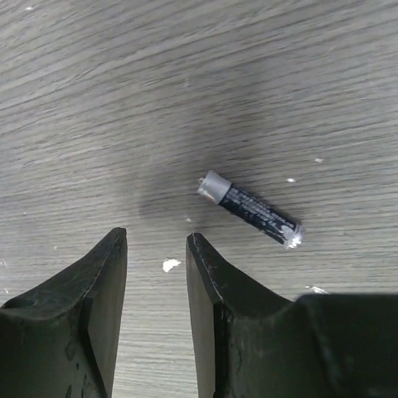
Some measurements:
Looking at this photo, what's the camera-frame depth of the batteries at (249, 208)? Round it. 14 cm.
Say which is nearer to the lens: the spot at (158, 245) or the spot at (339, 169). The spot at (339, 169).
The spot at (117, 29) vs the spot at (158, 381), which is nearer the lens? The spot at (117, 29).
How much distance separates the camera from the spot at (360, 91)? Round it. 12 cm.
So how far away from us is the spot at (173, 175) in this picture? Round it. 15 cm.
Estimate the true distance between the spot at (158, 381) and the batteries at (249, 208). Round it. 13 cm.
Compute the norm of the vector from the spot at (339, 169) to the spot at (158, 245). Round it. 8 cm.
